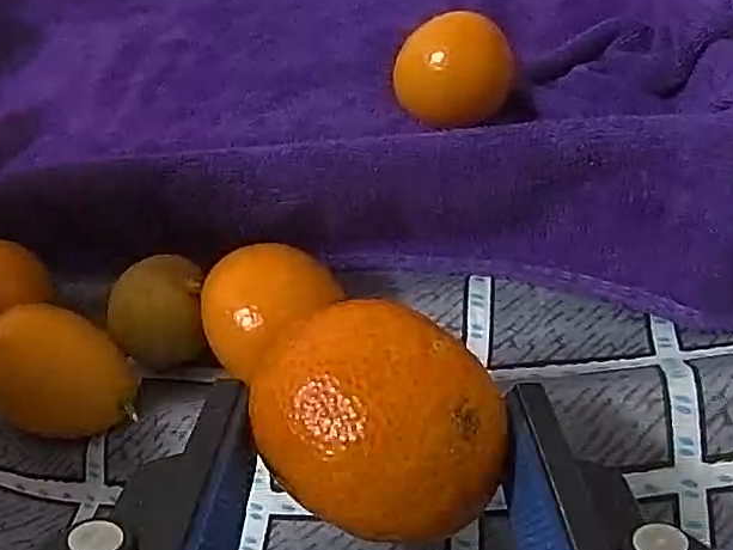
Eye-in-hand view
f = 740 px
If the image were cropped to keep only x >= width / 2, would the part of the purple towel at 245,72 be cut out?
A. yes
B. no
A. yes

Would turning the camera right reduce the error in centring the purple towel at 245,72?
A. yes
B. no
B. no

